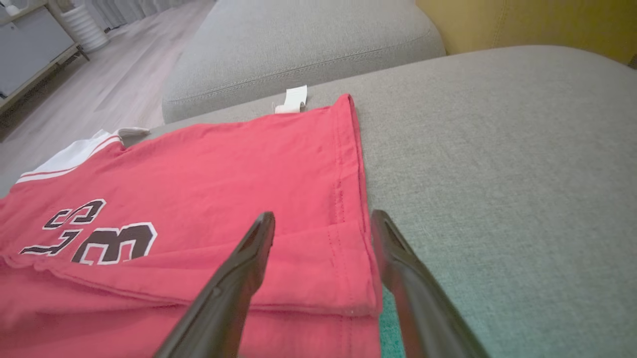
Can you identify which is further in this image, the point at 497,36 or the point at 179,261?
the point at 497,36

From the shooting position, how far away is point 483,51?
28.9 cm

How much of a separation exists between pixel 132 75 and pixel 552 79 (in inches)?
84.39

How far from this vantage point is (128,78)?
1583 mm

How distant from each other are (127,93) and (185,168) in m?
1.676

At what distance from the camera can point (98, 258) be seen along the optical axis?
173 mm

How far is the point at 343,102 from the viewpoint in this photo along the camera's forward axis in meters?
0.220

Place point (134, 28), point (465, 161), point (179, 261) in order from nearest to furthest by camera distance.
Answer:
point (179, 261)
point (465, 161)
point (134, 28)

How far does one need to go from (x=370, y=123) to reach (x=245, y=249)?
17.0cm

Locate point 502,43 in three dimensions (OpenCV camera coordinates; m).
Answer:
(0.290, -0.246, 0.372)

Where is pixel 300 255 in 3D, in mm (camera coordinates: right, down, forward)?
(-10, 31, 135)

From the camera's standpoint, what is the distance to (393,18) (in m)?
0.422

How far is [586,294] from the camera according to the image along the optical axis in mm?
112

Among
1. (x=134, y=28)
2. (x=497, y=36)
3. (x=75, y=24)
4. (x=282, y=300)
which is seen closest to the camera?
(x=282, y=300)

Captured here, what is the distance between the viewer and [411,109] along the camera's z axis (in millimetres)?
219

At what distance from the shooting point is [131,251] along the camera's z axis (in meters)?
0.167

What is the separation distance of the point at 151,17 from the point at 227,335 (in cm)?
389.5

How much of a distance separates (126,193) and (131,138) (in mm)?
131

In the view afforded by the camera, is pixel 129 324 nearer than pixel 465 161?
Yes

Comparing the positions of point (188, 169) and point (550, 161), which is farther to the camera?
point (188, 169)

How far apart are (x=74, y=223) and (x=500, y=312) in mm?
313

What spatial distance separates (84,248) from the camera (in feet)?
0.592

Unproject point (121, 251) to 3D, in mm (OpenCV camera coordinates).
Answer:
(-141, 38, 171)
